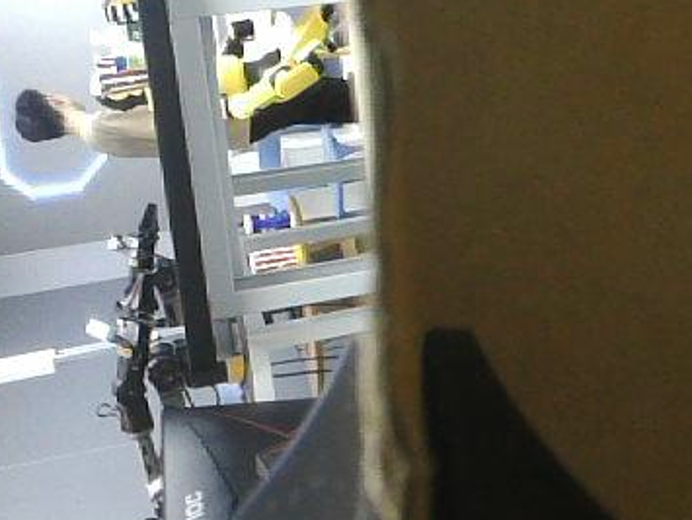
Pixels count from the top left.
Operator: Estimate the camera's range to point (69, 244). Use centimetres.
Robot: around 508.1 centimetres
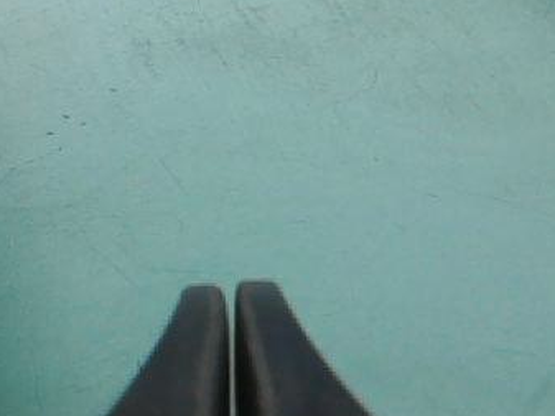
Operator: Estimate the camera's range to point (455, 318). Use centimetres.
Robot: around 33.2 centimetres
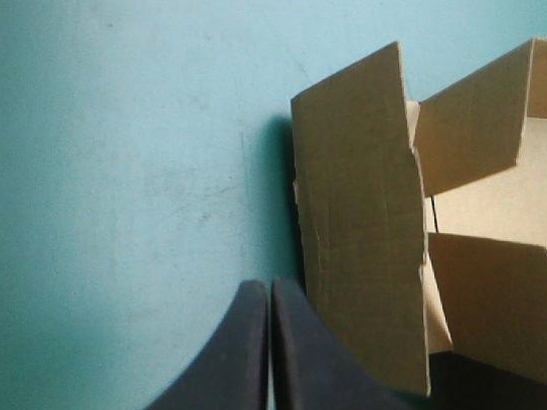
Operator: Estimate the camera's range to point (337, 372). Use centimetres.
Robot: around 7.8 centimetres
